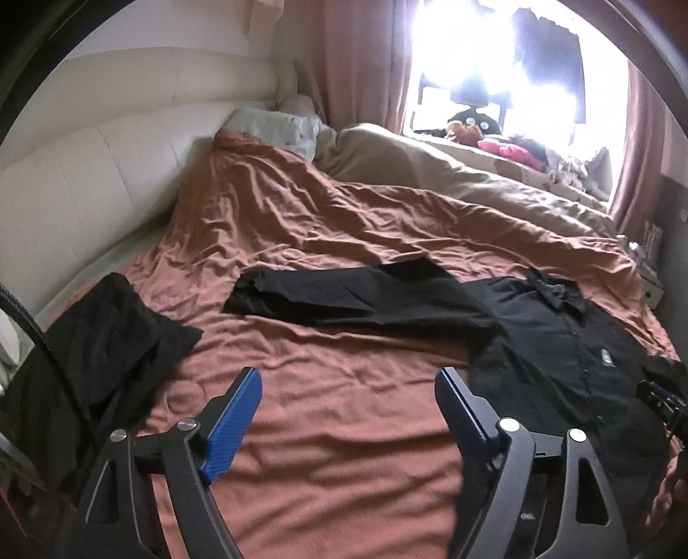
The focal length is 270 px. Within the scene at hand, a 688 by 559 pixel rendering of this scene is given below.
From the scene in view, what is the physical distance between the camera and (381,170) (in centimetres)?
87.6

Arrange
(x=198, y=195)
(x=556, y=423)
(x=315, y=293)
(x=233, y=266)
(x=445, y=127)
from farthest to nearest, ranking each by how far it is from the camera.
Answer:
(x=445, y=127)
(x=198, y=195)
(x=233, y=266)
(x=315, y=293)
(x=556, y=423)

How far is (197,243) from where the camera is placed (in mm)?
553

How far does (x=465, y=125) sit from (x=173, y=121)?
1.829m

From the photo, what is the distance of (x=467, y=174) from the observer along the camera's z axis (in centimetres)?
89.9

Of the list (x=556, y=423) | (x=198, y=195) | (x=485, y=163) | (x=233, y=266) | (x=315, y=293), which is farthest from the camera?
(x=485, y=163)

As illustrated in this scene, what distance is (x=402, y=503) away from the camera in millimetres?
201

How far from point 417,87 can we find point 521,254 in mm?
2048

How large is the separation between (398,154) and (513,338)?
79.8 cm

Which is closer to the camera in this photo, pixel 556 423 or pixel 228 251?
pixel 556 423

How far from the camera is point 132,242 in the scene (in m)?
0.589

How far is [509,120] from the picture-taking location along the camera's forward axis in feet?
5.291

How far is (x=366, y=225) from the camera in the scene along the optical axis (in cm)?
65.5

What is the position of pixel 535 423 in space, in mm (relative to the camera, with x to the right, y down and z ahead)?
(249, 162, 251)

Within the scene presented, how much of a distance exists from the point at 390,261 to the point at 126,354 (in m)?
0.517

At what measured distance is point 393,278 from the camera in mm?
482

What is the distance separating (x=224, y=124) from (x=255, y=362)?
3.319 ft

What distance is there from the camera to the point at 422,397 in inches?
12.06

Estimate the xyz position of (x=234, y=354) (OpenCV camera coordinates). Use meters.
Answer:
(-0.151, 0.076, 0.339)

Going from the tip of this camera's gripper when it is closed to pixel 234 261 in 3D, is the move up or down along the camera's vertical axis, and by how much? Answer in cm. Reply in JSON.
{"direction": "up", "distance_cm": 11.4}

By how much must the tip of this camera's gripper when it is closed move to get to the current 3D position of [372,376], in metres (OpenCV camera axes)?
(0.037, 0.065, 0.203)

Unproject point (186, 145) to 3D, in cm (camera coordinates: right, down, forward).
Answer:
(-54.6, -53.2, 68.1)

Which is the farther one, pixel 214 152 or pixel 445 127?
pixel 445 127

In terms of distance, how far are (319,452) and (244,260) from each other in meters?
0.422

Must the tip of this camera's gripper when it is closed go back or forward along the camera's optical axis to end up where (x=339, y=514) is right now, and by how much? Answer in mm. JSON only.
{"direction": "forward", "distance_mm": 59}

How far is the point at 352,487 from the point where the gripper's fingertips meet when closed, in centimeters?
17.2

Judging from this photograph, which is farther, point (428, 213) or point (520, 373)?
point (428, 213)
